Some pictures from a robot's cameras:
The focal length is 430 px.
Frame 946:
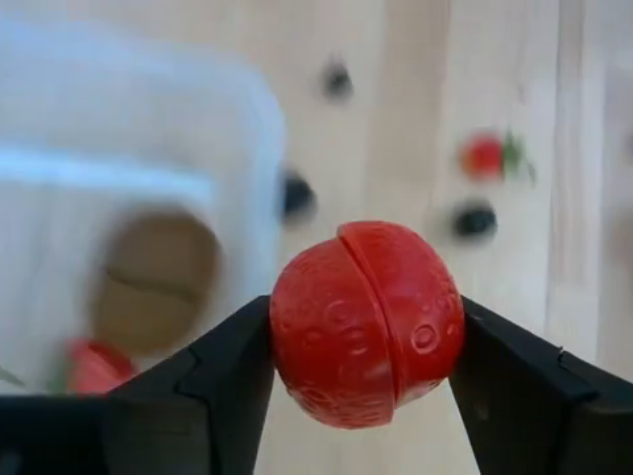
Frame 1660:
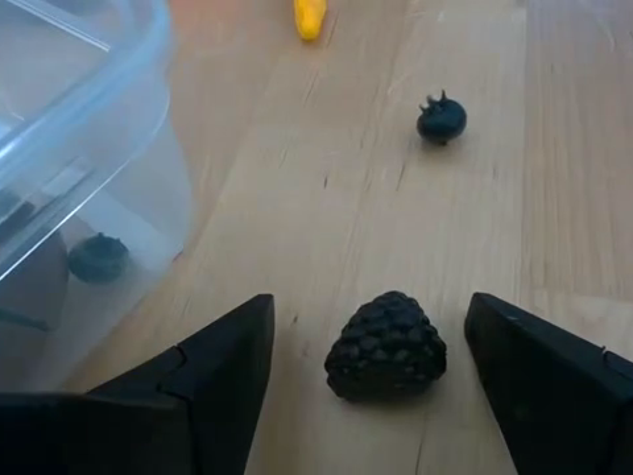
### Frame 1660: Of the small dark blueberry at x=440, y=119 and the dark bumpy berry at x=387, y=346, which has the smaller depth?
the dark bumpy berry

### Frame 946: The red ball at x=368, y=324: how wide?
about 4 centimeters

